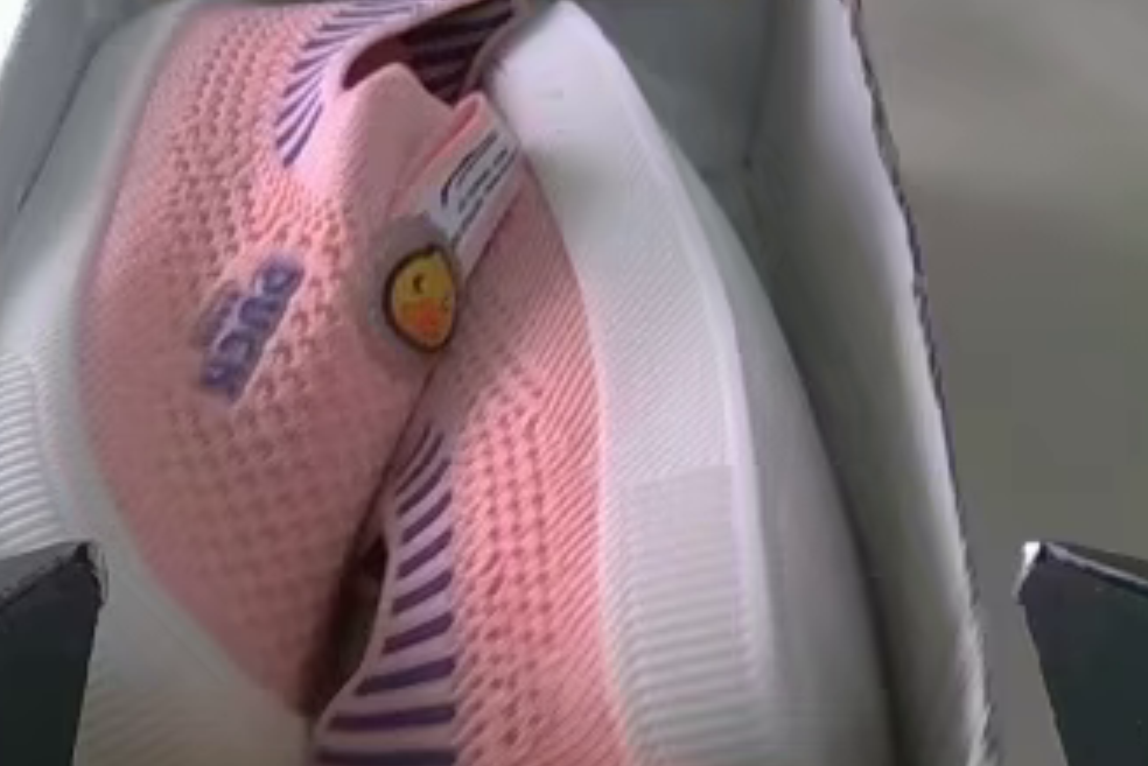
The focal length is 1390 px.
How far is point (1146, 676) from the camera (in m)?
0.089
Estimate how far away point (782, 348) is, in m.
0.179
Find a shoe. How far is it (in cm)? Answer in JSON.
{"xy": [208, 337], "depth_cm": 18.2}
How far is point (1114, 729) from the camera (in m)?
0.092
